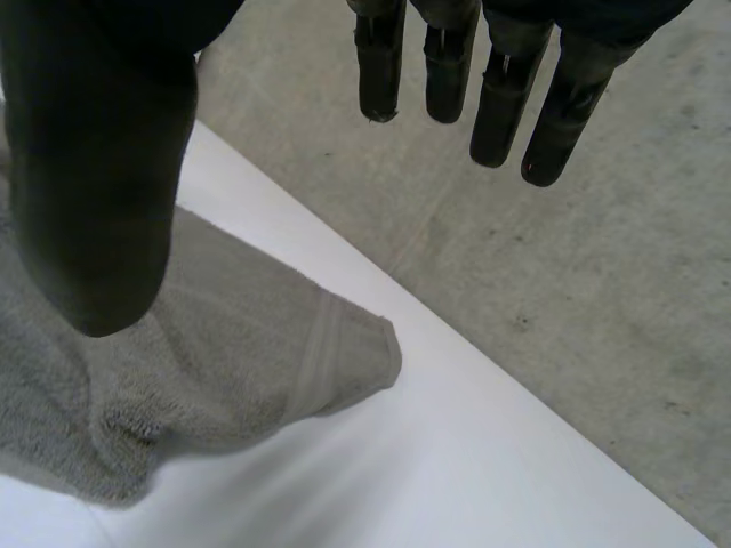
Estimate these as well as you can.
the point at (367,225) depth from viewpoint ... 75.2 cm
camera range to the point at (274,392) ... 34.3 cm
the point at (226,360) camera range ... 34.6 cm
the point at (647,296) depth (from camera) ... 56.6 cm
viewer distance to the point at (347,121) ... 75.2 cm
the point at (218,58) observed depth ... 87.6 cm
the point at (420,167) camera depth ... 69.7 cm
d(the point at (647,296), the point at (218,58)) ... 84.2 cm
